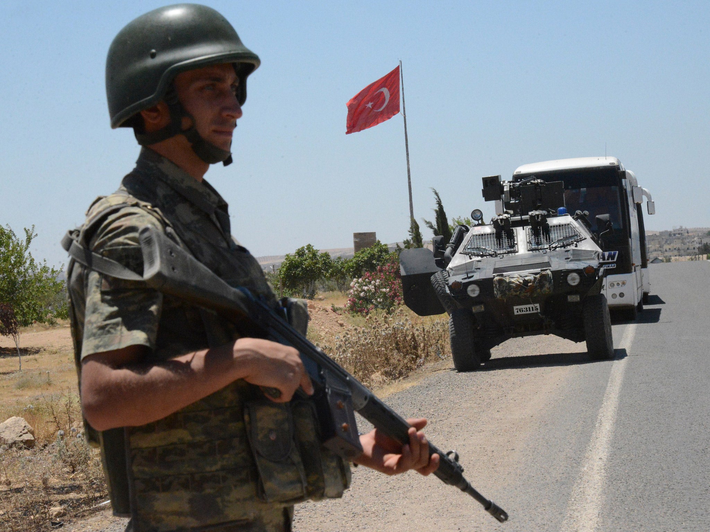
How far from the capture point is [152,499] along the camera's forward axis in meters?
1.73

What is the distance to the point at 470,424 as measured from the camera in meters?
6.89

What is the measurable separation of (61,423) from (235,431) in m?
9.09

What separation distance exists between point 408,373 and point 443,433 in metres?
4.80

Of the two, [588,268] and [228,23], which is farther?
[588,268]

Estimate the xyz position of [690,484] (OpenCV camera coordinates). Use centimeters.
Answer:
(209, 136, 493)

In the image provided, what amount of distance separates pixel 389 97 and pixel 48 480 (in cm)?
2235

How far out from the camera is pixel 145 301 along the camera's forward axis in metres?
1.64

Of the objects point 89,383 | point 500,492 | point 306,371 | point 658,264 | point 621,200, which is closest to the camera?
point 89,383

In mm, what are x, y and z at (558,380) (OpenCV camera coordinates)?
(2307, 1298, 8945)

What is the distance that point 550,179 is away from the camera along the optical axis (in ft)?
53.2

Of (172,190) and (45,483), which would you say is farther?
(45,483)

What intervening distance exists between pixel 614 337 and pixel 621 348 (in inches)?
62.4

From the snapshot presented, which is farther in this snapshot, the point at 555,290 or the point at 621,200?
the point at 621,200

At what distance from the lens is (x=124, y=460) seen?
180cm

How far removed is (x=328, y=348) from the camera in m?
14.3

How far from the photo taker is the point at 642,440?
598cm

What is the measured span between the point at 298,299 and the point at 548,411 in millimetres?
5640

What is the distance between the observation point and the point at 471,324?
10.4m

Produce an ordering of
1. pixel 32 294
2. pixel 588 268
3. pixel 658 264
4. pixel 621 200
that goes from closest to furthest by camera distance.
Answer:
pixel 588 268 → pixel 621 200 → pixel 32 294 → pixel 658 264

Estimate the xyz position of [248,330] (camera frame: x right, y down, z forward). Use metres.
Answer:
(-0.25, 0.15, 1.88)

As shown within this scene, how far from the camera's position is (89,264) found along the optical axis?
1674mm

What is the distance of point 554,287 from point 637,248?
7902 millimetres
